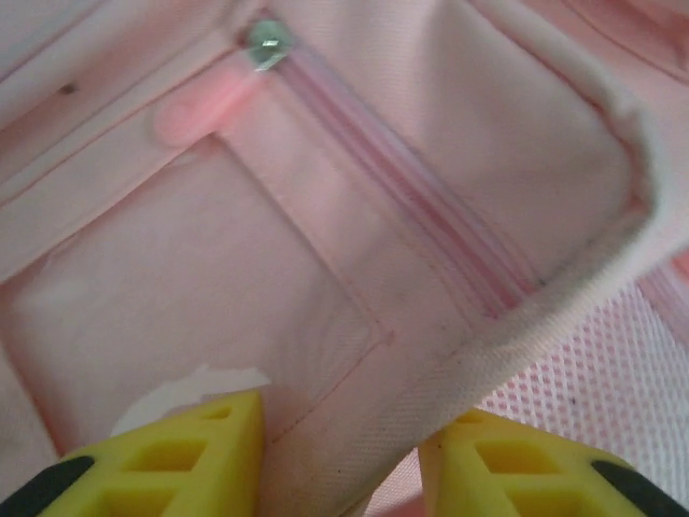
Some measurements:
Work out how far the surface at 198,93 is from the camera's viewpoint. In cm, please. 12.2 centimeters
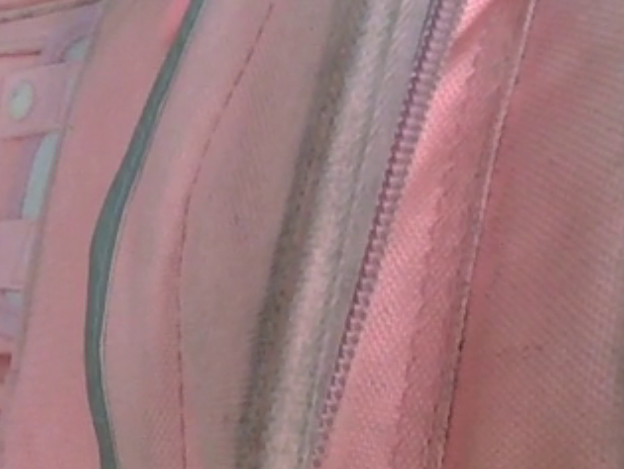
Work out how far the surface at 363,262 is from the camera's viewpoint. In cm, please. 9.2 centimeters
